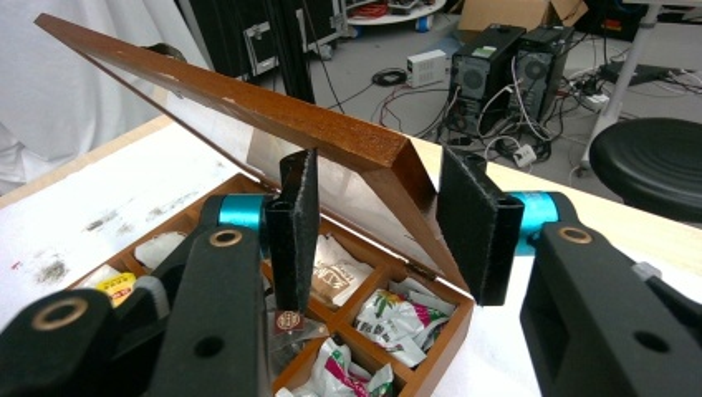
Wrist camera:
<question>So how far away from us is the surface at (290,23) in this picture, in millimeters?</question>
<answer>Looks like 1344 mm.</answer>
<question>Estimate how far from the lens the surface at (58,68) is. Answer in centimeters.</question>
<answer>I'd say 142.5 cm.</answer>
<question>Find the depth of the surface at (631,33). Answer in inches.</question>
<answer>Somewhere near 82.7 in.</answer>
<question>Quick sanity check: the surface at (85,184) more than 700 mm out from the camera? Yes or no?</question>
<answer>No</answer>
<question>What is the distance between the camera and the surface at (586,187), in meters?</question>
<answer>1.333 m, roughly.</answer>
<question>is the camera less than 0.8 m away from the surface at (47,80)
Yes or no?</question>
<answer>No</answer>
